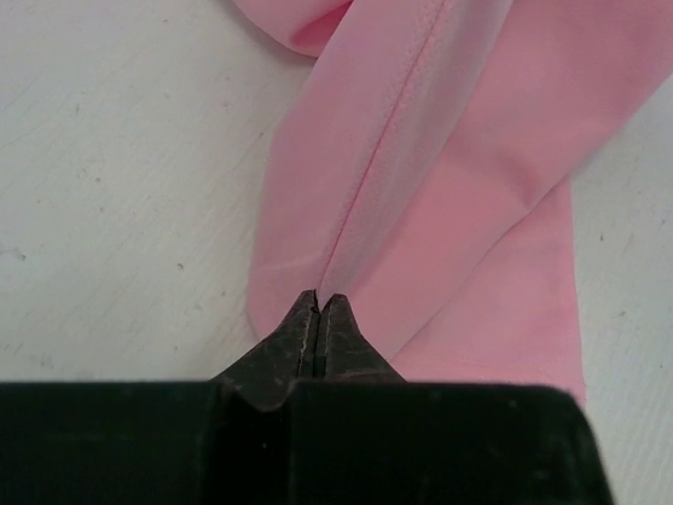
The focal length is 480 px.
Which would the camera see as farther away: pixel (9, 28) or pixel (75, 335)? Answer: The more distant is pixel (9, 28).
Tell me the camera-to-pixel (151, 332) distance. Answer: Pixel (151, 332) sits about 19.1 cm away.
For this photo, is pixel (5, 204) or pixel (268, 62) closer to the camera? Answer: It looks like pixel (5, 204) is nearer.
